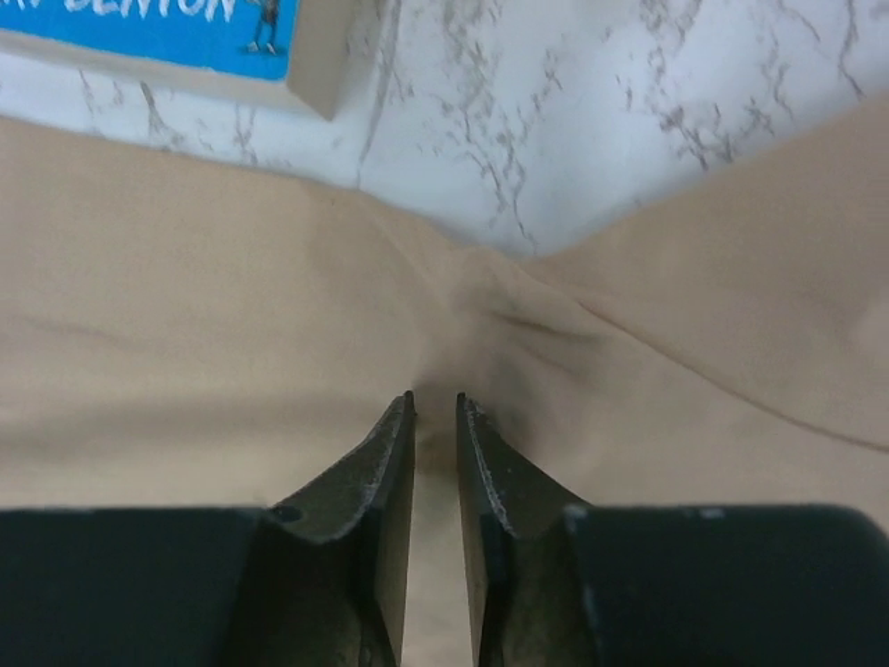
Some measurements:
Input: Would a gripper nudging the book straight to the image's closest side edge push it left or right?
Output: left
Input: Suppose the picture is rotated 270 degrees counterclockwise. Is the tan cloth at [214, 325] then in the top or bottom half?
Output: top
